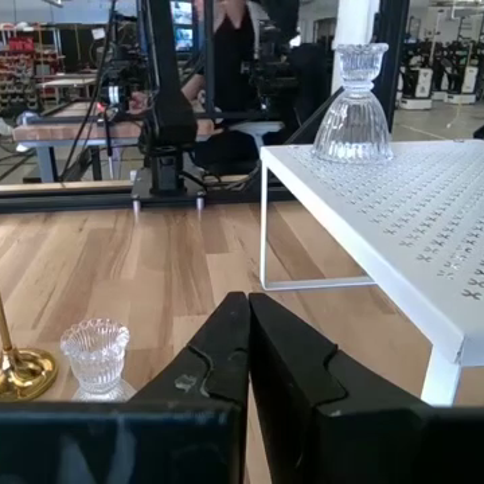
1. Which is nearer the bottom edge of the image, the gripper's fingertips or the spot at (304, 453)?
the spot at (304, 453)
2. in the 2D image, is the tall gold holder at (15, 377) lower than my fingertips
yes
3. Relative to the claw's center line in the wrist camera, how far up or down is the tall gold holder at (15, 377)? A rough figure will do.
down by 16 centimetres
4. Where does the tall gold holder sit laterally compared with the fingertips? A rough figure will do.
left by 16 centimetres
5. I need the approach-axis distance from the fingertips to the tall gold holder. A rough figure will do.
approximately 19 centimetres
